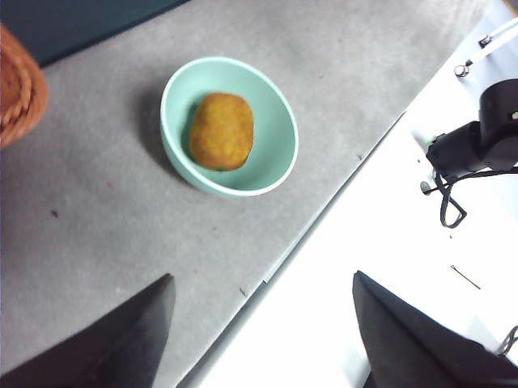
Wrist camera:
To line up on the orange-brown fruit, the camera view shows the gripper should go up.
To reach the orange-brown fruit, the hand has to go left.
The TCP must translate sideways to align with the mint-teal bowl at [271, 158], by 0.2 inches to the right.
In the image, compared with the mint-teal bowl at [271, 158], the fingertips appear lower.
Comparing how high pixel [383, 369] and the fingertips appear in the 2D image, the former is lower.
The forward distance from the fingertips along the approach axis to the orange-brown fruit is 7.8 inches.
